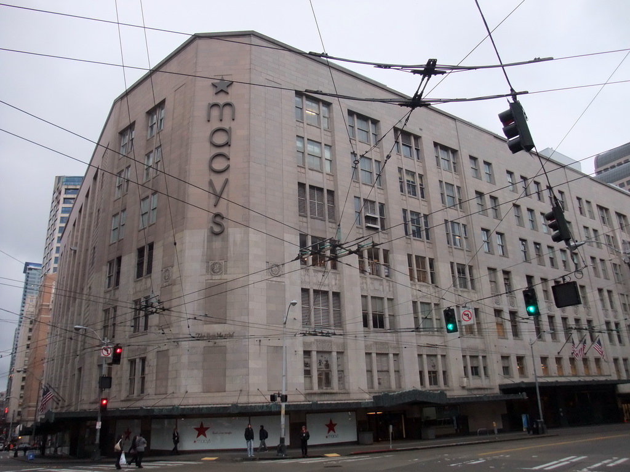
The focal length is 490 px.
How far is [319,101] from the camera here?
1688 inches

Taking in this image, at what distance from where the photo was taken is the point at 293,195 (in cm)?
3791

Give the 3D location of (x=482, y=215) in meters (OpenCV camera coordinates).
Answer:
(17.43, -2.14, 50.94)

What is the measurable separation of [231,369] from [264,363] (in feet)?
7.24

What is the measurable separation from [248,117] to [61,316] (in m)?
40.7

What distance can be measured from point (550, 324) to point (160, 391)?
4076 centimetres

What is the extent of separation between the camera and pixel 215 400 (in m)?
31.1

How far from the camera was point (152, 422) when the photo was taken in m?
32.4

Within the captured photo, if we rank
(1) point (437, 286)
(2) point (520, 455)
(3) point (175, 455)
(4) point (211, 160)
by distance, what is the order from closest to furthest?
(2) point (520, 455), (3) point (175, 455), (4) point (211, 160), (1) point (437, 286)

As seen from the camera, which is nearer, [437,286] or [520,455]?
[520,455]

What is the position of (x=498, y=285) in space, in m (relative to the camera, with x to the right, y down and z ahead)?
(18.39, 4.96, 49.06)

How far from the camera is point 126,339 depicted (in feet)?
120

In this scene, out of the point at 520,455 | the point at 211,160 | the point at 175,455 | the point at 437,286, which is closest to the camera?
the point at 520,455

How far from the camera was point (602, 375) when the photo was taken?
54312 mm

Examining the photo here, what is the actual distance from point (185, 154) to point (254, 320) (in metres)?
13.9

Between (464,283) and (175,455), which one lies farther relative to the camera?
(464,283)

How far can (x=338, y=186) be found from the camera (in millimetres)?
40812

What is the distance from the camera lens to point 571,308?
5556 cm

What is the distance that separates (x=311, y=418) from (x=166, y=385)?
10075mm

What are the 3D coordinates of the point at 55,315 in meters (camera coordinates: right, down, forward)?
(-38.30, 11.74, 72.19)

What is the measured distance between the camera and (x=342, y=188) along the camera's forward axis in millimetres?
40938

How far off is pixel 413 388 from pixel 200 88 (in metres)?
29.0

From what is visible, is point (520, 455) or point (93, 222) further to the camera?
point (93, 222)
